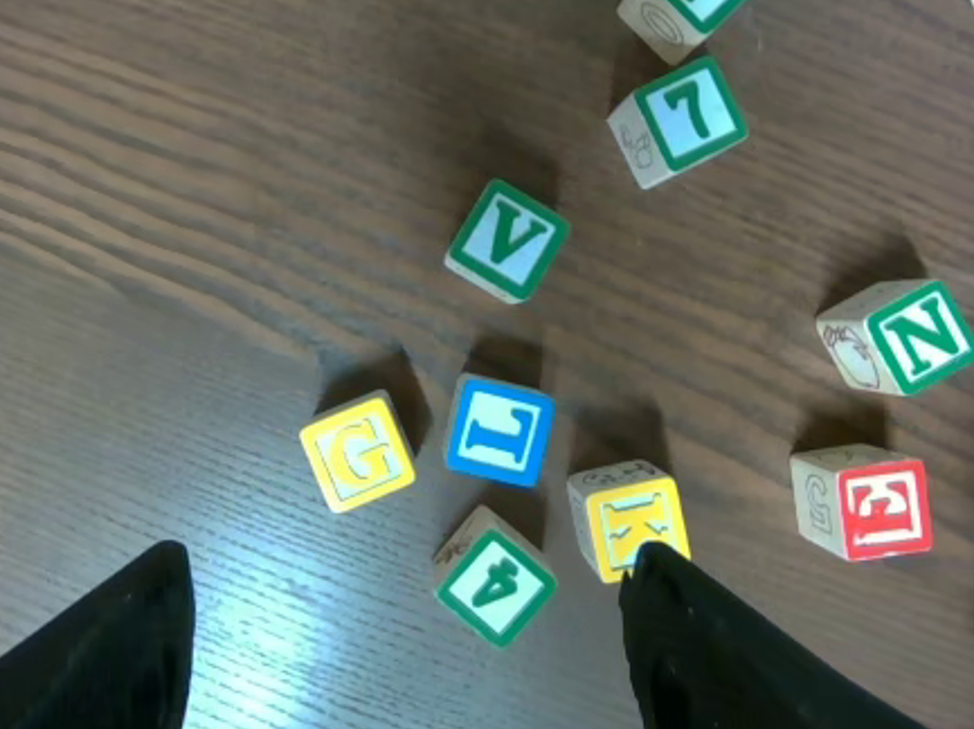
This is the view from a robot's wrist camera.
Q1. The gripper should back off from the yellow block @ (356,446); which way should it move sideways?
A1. Right

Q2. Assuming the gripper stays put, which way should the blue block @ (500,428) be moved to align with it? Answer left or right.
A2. Left

